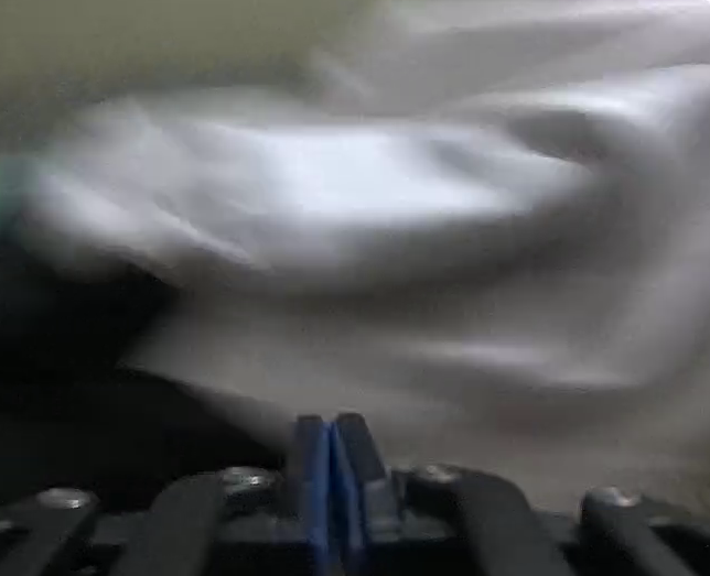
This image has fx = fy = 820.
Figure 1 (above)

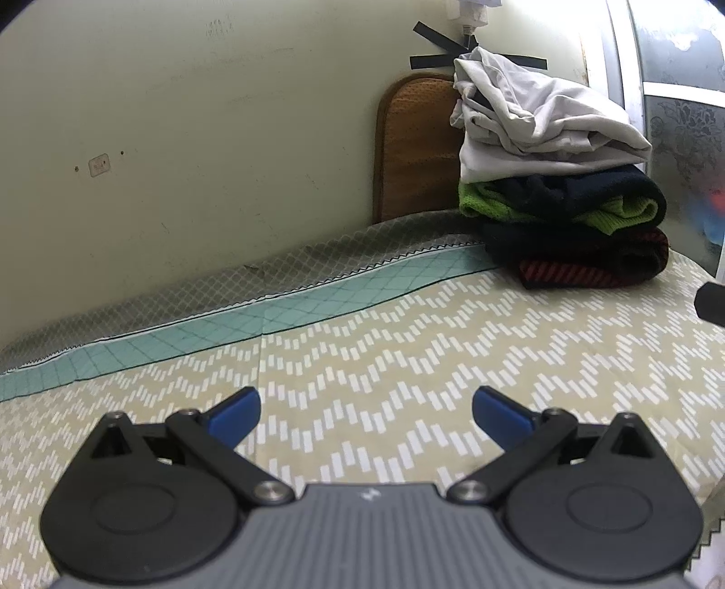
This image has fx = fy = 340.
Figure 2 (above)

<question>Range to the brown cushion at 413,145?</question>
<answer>38.8 centimetres.</answer>
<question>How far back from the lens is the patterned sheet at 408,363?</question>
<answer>23.9 centimetres.</answer>
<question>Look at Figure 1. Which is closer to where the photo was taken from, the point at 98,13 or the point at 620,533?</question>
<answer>The point at 620,533.</answer>
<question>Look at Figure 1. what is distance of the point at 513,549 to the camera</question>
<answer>8.5 centimetres.</answer>
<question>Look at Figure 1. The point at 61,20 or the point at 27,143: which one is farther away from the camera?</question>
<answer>The point at 61,20.</answer>
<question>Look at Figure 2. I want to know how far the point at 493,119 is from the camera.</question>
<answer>28.6 centimetres.</answer>
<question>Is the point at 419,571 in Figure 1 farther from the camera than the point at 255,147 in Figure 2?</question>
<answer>No.</answer>
